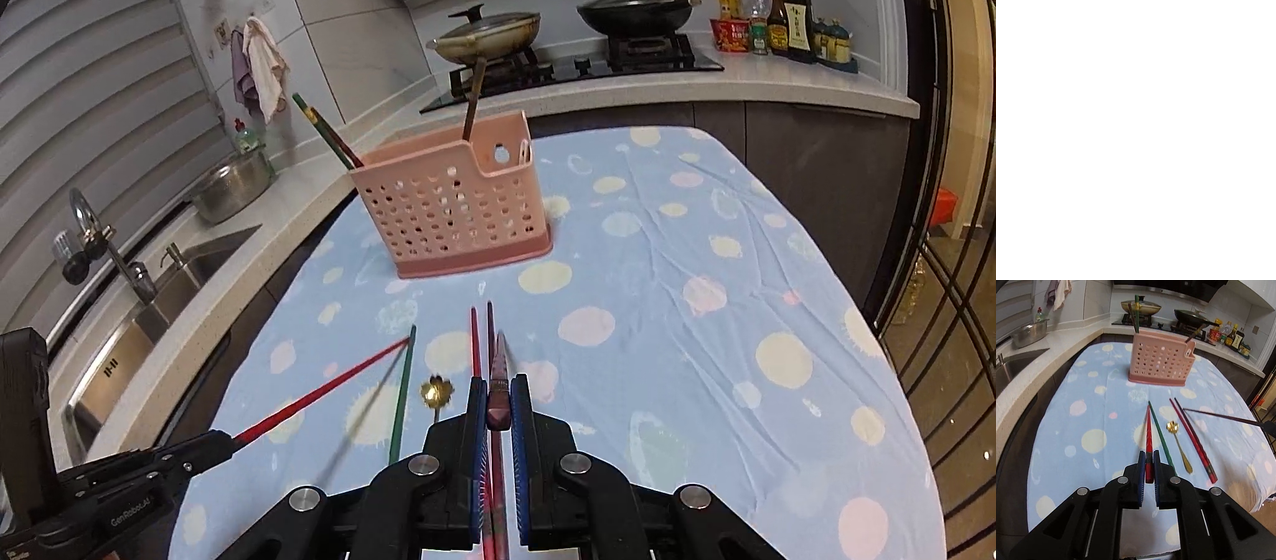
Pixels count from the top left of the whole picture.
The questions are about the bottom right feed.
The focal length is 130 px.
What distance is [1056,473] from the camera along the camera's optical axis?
19.1 cm

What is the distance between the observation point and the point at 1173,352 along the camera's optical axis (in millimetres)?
306

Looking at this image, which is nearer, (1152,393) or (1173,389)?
(1152,393)

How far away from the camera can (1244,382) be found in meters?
0.801

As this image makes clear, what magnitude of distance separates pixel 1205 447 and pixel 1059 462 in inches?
11.88

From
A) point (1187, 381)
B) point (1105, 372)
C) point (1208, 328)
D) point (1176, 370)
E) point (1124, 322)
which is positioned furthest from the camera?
point (1208, 328)

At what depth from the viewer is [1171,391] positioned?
0.372 m

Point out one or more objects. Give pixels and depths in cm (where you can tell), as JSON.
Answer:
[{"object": "sink", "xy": [1004, 370]}, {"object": "red chopstick", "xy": [1148, 431]}, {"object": "pink perforated utensil holder", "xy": [1160, 362], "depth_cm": 33.2}, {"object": "thin dark stick", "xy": [1219, 414]}, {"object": "blue dotted cloth", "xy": [1073, 431], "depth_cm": 25.2}, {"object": "green chopstick", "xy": [1161, 435], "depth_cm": 27.0}]

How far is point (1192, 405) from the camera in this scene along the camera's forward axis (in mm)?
344

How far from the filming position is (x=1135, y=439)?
257mm

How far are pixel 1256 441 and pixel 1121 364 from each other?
0.531 m

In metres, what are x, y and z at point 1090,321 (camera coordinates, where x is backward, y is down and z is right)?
(-0.681, -0.670, -0.334)

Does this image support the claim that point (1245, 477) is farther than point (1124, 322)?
No

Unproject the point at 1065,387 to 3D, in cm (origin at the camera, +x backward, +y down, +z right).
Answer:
(-33.1, -9.0, -20.2)

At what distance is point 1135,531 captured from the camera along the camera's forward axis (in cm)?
14.7

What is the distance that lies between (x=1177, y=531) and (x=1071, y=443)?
24.4cm

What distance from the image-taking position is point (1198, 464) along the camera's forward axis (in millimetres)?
232

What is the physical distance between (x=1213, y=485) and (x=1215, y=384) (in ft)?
1.340
